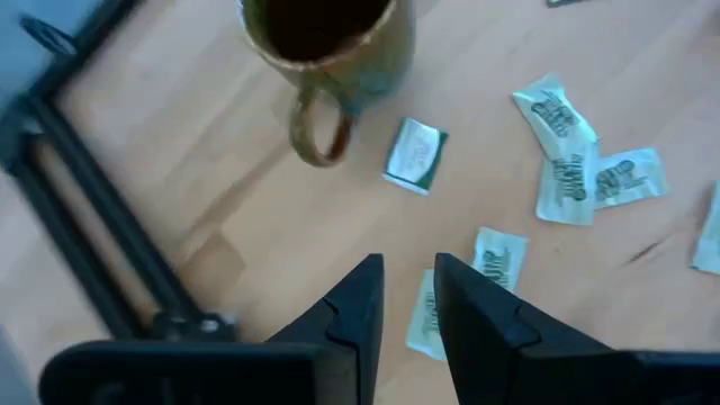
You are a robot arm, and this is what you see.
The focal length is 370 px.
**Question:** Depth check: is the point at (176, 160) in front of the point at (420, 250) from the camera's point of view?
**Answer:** no

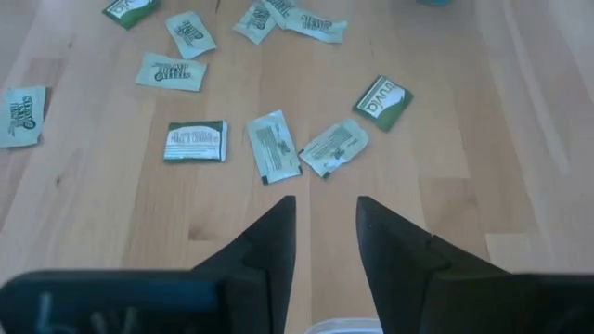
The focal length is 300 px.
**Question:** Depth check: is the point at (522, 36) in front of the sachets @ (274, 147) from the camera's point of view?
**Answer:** no

